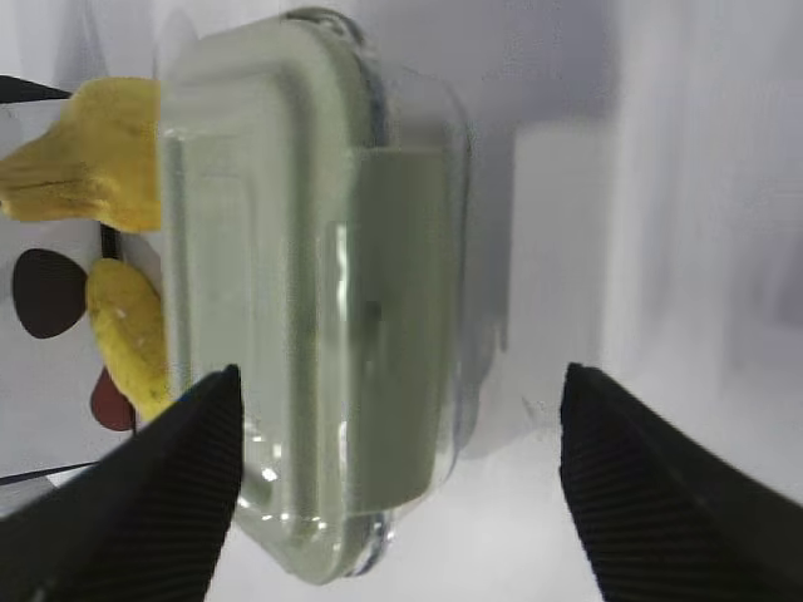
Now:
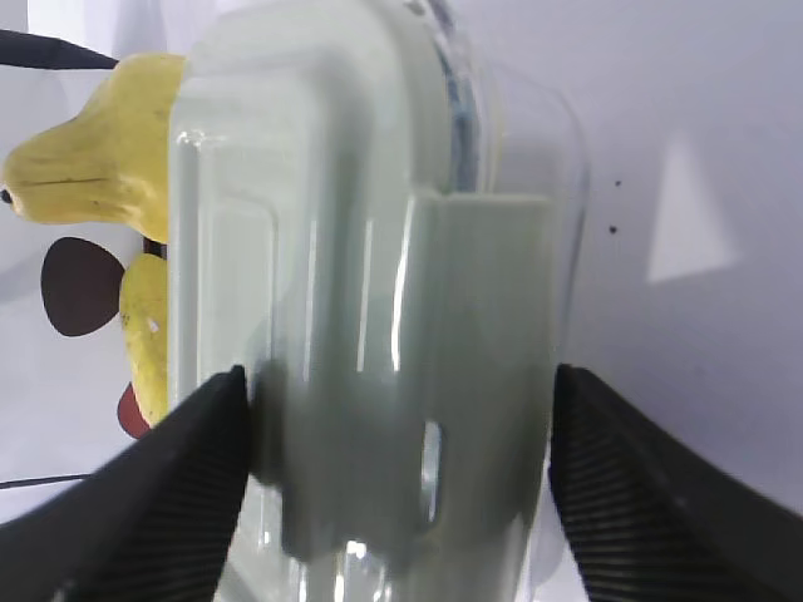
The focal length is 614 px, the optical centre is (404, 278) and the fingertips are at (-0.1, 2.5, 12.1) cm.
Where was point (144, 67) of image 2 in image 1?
[102, 87]
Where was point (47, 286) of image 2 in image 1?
[17, 294]
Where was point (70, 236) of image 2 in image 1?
[36, 247]
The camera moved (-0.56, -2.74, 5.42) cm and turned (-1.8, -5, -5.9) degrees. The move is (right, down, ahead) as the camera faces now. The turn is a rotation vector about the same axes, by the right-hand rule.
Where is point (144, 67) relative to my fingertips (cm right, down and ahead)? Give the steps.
In image 1: (102, 87)
Lens distortion: small
Corrected for the turn = (102, 87) rotated by (1.8, 5, 5.9) degrees = (184, 46)
Parallax in x = 184 - 144 = 40 px
Pixels from centre = 184 - 404 = -220 px
Depth = (focal length × move right - pixels from centre × move ahead) / parallax = (614 × (-0.56) - (-220) × 5.42) / 40 = (-343.84 - (-1192.4)) / 40 = 848.56 / 40 = 21.2 cm
Right of the camera = (x - centre x) × depth / focal length = (144 - 404) × 21.2 / 614 = -9.0 cm
Down from the camera = (y - centre y) × depth / focal length = (67 - 278) × 21.2 / 614 = -7.3 cm
Offset = (right, down, depth) - fingertips = (-9.0, -7.3, 21.2) - (-0.1, 2.5, 12.1) = (-8.9, -9.8, 9.1) cm
If I closed now, would that point be between the fingertips? no
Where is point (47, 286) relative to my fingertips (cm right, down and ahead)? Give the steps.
In image 1: (17, 294)
Lens distortion: small
Corrected for the turn = (17, 294) rotated by (1.8, 5, 5.9) degrees = (89, 239)
Parallax in y = 239 - 286 = -47 px
Pixels from centre = 239 - 278 = -39 px
Depth = (focal length × move down - pixels from centre × move ahead) / parallax = (614 × (-2.74) - (-39) × 5.42) / (-47) = (-1682.36 - (-211.38)) / (-47) = -1470.98 / (-47) = 31.3 cm
Right of the camera ≈ -18.0 cm
Down from the camera ≈ 0.4 cm
Offset = (right, down, depth) - fingertips = (-18.0, 0.4, 31.3) - (-0.1, 2.5, 12.1) = (-17.9, -2.1, 19.2) cm
If I closed now, would that point be between the fingertips? no
